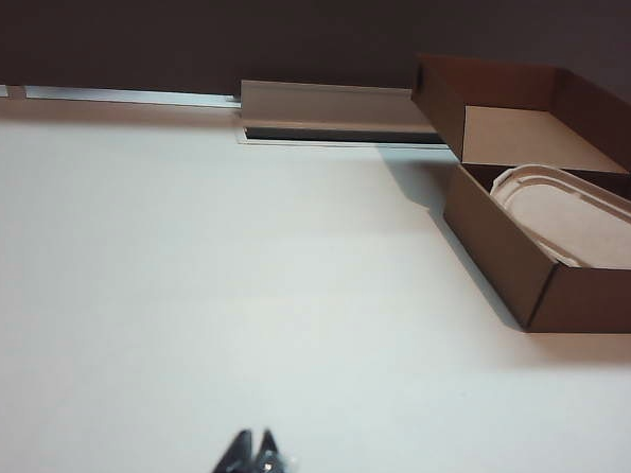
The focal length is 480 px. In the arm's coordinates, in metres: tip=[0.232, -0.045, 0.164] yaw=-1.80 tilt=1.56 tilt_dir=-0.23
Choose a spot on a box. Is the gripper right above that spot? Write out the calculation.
Box: pixel (501, 249)
Spot straight below the gripper: below the image
Offset right in the image: about 0.186 m
Offset up in the image: about 0.301 m
Image right, in the arm's axes = (cos(yaw), sin(yaw)) = (cos(-1.80), sin(-1.80)) = (-0.227, -0.974)
Image up, in the arm's axes = (-sin(yaw), cos(yaw)) = (0.974, -0.227)
Move = offset right * image right + offset up * image up = 0.186 * (-0.227, -0.974) + 0.301 * (0.974, -0.227) = (0.251, -0.249) m
New position = tip + move = (0.232, -0.045) + (0.251, -0.249) = (0.483, -0.294) m
Distance to move = sqrt(0.251^2 + (-0.249)^2) = 0.354 m
Lined up (within 0.02 m)? 0.354 >= 0.02, so no
